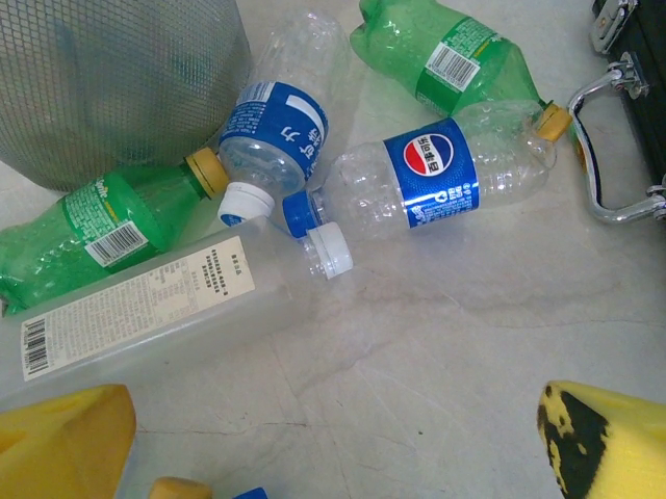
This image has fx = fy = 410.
The vector from the blue cap @ (302, 217) to the white label @ (200, 281) has a length of 7 cm.
The maximum extent of the white label @ (200, 281) is roughly 13 cm.
Between the blue cap @ (302, 217) and the white label @ (200, 281), the one that comes first in depth is the white label.
The camera's distance to the green bottle @ (123, 218) comes out to 24 cm.
